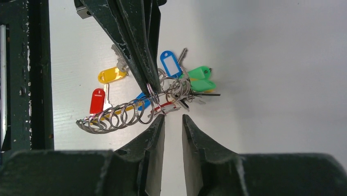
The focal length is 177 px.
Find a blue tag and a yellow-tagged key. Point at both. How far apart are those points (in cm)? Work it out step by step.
Blue tag: at (168, 63), depth ≈ 27.2 cm
Yellow-tagged key: at (110, 75), depth ≈ 28.4 cm
Gap in the image plane ≈ 9.4 cm
Depth gap = 28.4 − 27.2 = 1.2 cm
Distance = √(gap in the image plane² + depth gap²) = √(9.4² + 1.2²) = 9.5 cm
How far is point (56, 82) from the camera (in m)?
0.302
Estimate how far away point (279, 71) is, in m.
0.253
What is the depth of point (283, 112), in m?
0.247
